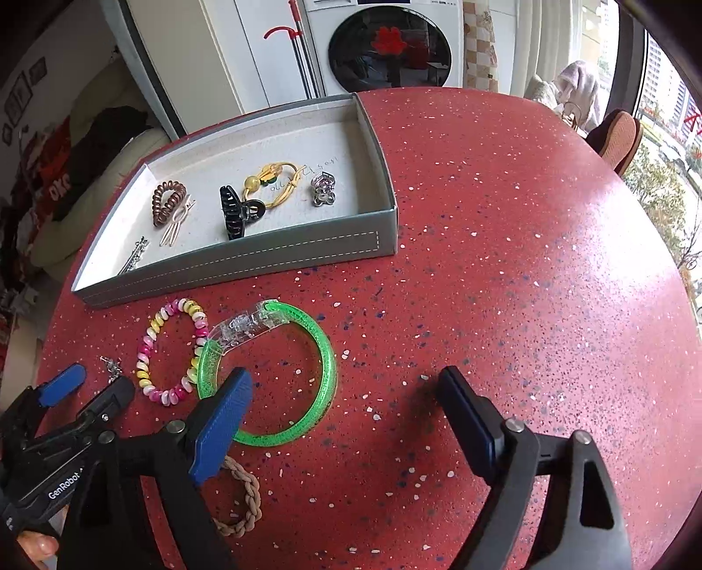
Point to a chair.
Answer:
(617, 136)

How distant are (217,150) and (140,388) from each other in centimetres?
27.9

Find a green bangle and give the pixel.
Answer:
(268, 373)

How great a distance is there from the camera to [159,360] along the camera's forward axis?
0.488 feet

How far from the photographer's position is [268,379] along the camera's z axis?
0.133 meters

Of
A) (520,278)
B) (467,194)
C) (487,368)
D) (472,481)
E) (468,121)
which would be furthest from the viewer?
(468,121)

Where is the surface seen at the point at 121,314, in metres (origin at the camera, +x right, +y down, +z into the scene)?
(-0.193, 0.013, 0.177)

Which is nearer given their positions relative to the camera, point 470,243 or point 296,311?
point 296,311

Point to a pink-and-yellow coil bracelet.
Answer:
(173,351)

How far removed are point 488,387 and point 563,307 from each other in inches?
2.90

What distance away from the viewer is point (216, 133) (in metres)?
0.253

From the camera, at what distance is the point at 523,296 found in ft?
0.435

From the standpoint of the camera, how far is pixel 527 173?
184 mm

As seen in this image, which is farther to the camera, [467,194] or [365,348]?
[467,194]

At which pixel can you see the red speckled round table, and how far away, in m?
(527,263), 0.142 m

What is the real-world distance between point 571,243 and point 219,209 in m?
0.285

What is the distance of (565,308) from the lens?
0.404ft

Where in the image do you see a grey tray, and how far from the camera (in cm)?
(246, 268), 15.8 cm

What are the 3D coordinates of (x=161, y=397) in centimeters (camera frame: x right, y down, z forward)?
(-11.0, 5.9, 12.8)

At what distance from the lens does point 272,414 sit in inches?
4.89

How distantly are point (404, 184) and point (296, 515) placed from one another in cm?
22.4

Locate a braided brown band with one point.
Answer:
(239, 500)

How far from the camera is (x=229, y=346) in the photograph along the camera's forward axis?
5.55 inches
